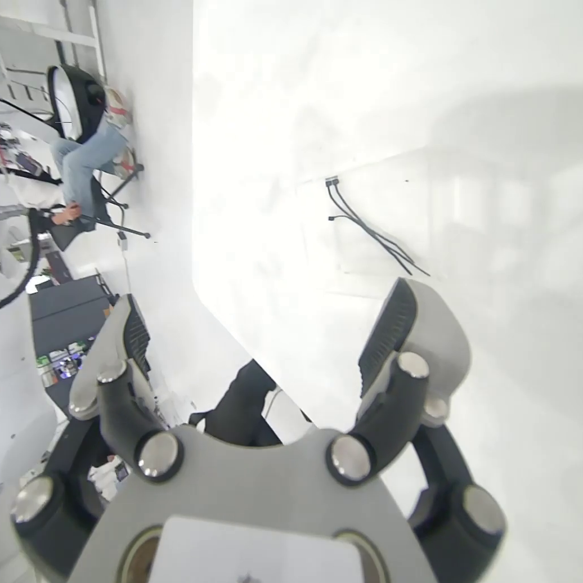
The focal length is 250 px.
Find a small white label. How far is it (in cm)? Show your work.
Position in the image: (201, 556)
Opposite edges: (156, 555), (359, 555)
Size in pixels = 359 - 156 = 203 px
Actual size ≈ 3.7 cm
Depth = focal length * actual size / size in pixels = 250 * 3.7 / 203 = 4.6 cm
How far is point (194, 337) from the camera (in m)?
2.46
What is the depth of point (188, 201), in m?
1.75
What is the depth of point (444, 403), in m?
0.07
